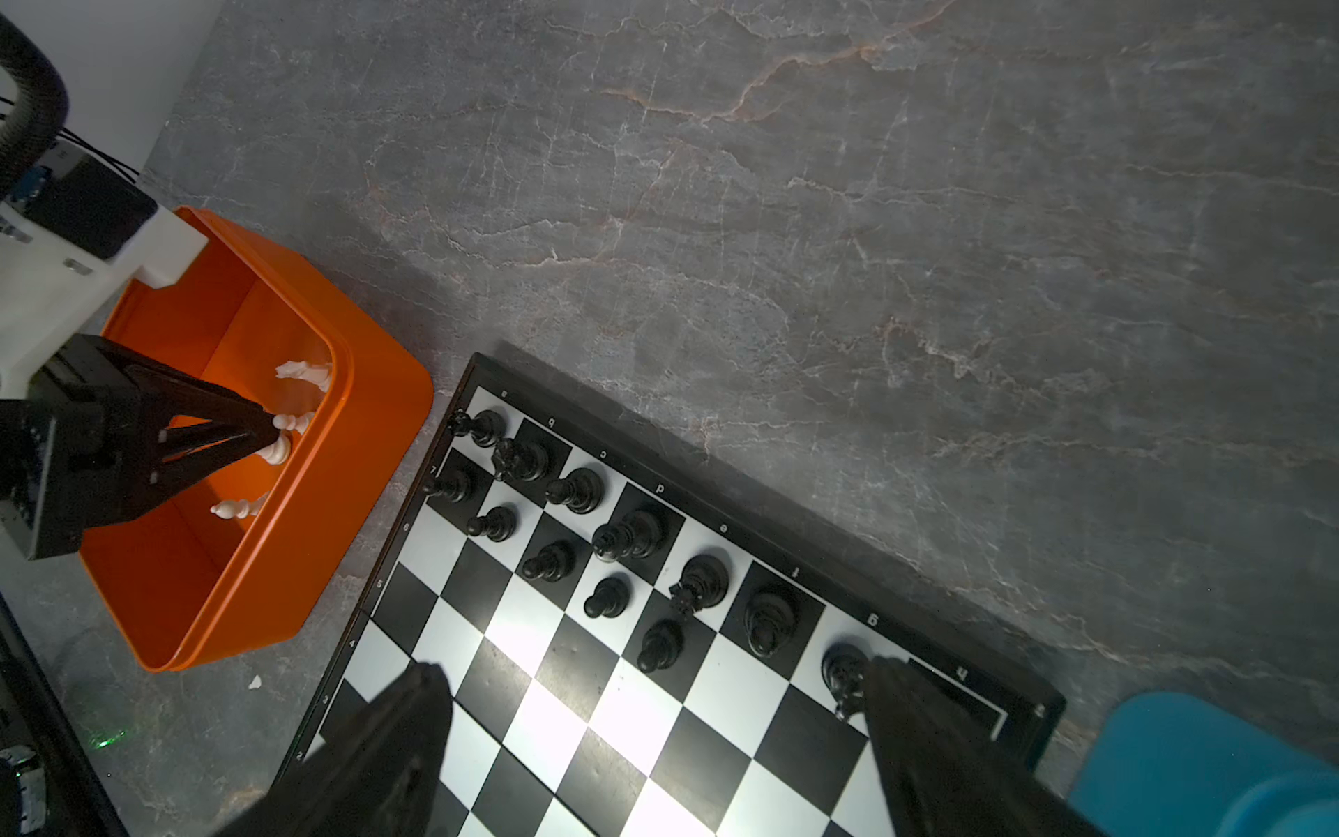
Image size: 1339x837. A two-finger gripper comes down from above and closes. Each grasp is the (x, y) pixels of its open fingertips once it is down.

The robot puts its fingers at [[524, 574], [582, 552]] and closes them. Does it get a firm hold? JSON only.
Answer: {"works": true}

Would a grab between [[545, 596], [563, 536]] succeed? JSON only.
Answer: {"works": true}

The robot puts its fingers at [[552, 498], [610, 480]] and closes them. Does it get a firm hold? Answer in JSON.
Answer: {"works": true}

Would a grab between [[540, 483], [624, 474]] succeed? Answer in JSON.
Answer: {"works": true}

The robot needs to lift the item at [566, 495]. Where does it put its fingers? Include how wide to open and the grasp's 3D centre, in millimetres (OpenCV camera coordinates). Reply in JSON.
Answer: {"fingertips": [[543, 541], [619, 442]], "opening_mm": 55, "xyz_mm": [-32, 32, 210]}

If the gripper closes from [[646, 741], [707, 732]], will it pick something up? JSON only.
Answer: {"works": false, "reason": "misses"}

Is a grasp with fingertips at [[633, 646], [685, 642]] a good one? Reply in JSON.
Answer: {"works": true}

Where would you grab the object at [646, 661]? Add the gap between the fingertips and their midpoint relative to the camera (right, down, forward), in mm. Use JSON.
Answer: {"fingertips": [[634, 672], [690, 621]], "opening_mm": 31, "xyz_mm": [4, 89, 193]}

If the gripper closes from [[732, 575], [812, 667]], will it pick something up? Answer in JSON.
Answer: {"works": false, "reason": "blocked"}

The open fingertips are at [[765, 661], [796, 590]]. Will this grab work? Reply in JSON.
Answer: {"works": true}

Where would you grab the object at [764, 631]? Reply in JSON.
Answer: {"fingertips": [[752, 663], [789, 577]]}

